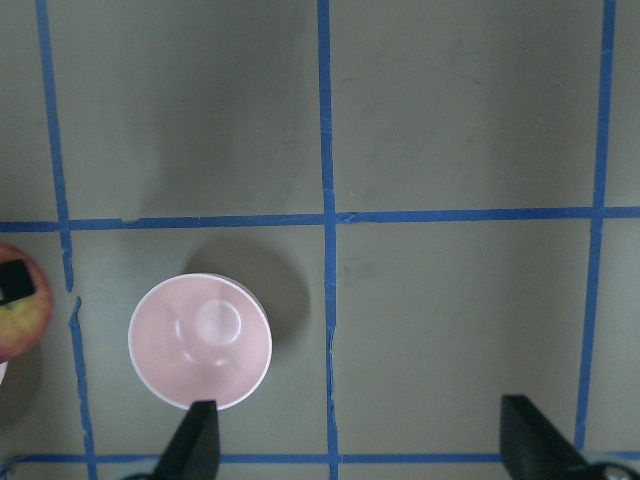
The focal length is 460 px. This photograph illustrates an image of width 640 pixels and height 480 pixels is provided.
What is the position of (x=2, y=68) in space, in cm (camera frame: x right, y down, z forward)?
(-28.0, -15.2, 40.4)

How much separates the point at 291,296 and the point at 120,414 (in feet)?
0.686

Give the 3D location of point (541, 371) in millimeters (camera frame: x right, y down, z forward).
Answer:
(206, 122, 434)

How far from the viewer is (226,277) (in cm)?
39.9

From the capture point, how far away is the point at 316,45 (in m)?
0.394

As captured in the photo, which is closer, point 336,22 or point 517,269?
point 336,22

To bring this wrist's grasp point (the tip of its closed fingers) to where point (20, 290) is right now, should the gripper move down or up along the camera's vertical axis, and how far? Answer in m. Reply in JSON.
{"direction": "up", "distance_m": 0.030}

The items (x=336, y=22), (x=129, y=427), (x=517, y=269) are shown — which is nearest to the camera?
(x=336, y=22)

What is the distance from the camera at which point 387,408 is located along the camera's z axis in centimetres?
44.5

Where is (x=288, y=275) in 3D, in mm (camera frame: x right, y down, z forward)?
(-30, 31, 428)

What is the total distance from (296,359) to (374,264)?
0.118 metres

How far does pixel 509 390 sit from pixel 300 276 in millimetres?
225

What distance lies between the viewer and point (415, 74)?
39.5cm

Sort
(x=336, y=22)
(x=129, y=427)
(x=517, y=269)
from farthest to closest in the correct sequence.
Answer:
(x=129, y=427)
(x=517, y=269)
(x=336, y=22)

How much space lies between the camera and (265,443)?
1.497 ft

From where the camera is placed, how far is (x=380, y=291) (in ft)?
1.399

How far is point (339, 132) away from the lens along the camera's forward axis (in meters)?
0.405

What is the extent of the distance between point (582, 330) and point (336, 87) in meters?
0.314

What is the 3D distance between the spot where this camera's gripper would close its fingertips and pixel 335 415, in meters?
0.308

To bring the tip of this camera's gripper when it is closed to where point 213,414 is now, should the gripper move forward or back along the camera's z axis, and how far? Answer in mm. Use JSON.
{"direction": "back", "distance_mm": 21}

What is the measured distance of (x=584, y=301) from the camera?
0.422m

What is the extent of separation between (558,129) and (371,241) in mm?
187

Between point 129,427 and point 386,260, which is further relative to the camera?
point 129,427

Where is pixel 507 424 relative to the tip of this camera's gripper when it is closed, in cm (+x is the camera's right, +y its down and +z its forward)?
(4.4, -0.2, -1.9)

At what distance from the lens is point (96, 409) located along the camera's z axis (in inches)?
17.94

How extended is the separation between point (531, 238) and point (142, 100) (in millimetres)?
365
